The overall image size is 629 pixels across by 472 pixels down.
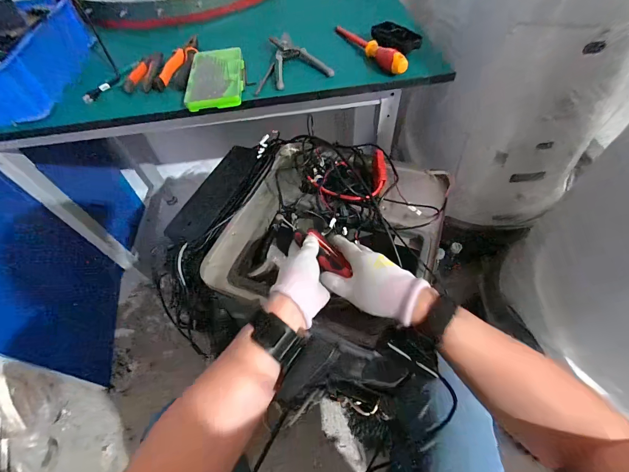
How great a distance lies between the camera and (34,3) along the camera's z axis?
0.556 metres

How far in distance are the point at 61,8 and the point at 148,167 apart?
77.5 cm

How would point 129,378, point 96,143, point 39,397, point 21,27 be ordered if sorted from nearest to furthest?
1. point 21,27
2. point 39,397
3. point 129,378
4. point 96,143

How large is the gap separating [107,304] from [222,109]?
871 millimetres

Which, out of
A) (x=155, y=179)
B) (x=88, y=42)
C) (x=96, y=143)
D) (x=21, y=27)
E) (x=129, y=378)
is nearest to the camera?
(x=21, y=27)

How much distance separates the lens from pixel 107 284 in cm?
102.0

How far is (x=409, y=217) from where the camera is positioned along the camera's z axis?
553 millimetres

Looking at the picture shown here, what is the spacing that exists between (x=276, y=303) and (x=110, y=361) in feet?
3.309

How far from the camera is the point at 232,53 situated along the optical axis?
23.87 inches

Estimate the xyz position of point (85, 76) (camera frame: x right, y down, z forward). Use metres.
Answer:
(-0.455, -0.317, 0.589)

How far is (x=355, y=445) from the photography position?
2.729ft

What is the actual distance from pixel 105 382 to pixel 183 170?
0.923 meters

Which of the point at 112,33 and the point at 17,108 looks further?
the point at 112,33

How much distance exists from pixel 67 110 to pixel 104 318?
726 mm

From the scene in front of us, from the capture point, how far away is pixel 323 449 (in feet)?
2.773

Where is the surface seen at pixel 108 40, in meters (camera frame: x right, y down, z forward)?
(-0.449, -0.425, 0.645)

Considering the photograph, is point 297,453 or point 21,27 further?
point 297,453

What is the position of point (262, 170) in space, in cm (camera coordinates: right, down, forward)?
(-11.0, -13.8, 62.9)

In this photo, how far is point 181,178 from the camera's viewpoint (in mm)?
1443

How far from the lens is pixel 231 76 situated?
0.556 m

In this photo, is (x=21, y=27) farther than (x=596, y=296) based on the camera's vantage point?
No

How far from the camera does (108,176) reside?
47.80 inches

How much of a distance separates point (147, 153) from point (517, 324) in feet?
4.810
